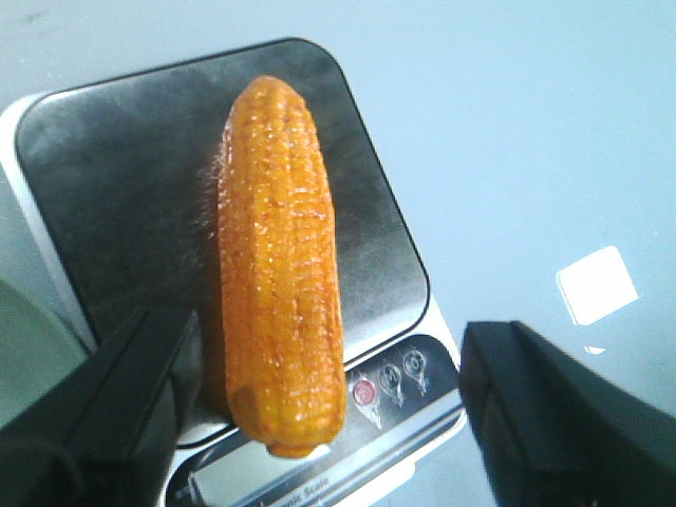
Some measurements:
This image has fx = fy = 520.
In this photo, of point (x=211, y=367) and point (x=503, y=148), the one closer to the camera is point (x=211, y=367).
The real-world distance between point (x=525, y=405) and point (x=392, y=138) is approximately 22.0 cm.
Looking through the camera, point (x=392, y=138) is about 29.0 cm away.
For point (x=506, y=412) versus point (x=480, y=474), closer to the camera is point (x=506, y=412).
Between point (x=239, y=255) and point (x=525, y=405), the object deeper in the scene is point (x=239, y=255).
Point (x=506, y=412) and point (x=480, y=474) sit about 21.9 cm from each other.
The real-world distance between point (x=211, y=367) and point (x=239, y=255) is approximately 5.2 cm.
